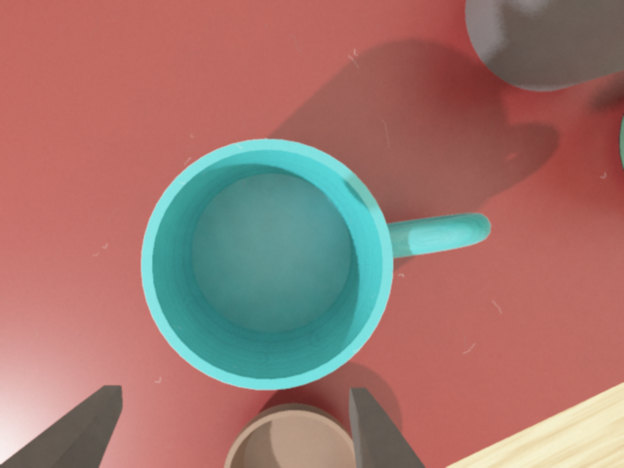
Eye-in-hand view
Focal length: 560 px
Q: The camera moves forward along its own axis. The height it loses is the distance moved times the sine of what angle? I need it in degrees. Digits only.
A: 87
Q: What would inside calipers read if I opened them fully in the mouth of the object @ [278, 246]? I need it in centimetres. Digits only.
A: 7
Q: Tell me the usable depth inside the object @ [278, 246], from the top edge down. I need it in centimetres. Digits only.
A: 6
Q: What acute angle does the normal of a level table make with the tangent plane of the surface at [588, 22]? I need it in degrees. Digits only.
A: 3
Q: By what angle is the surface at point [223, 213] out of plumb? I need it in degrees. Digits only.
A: 90
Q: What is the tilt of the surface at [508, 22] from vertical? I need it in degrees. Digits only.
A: 4
